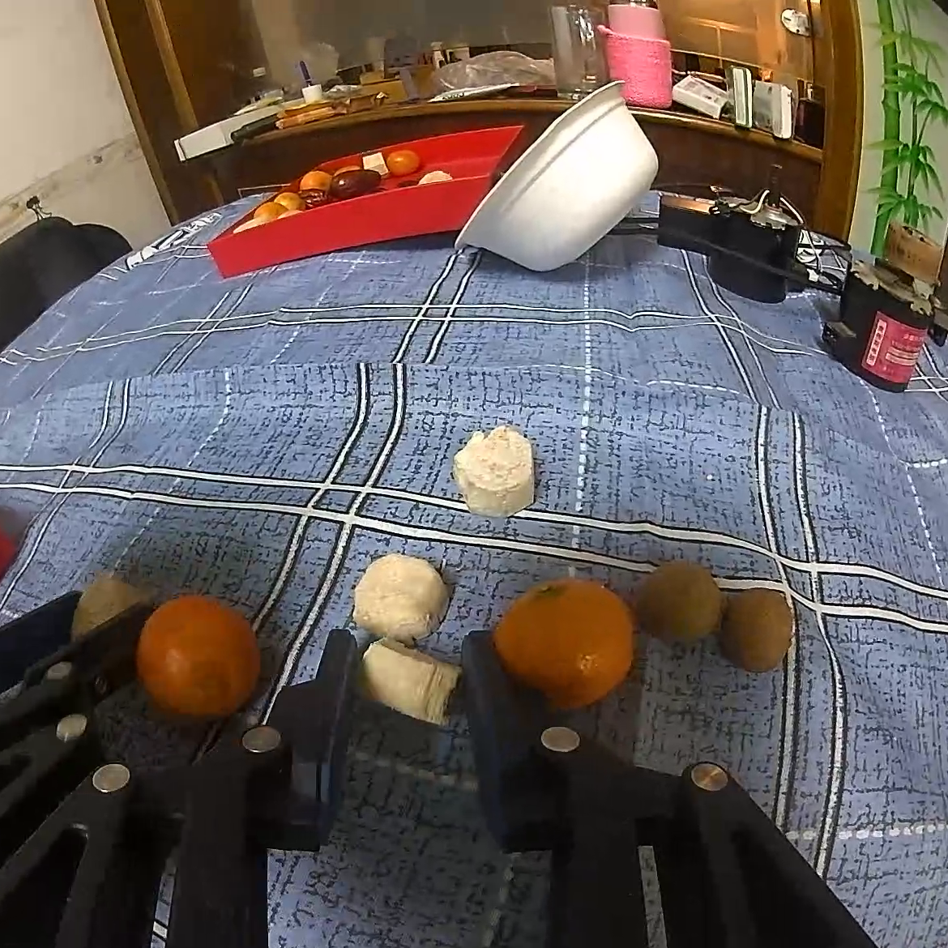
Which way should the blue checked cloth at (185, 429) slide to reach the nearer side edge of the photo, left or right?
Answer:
left
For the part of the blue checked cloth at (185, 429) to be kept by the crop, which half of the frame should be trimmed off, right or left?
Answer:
right
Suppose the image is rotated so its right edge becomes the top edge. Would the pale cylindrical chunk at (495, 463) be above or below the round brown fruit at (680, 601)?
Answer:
below
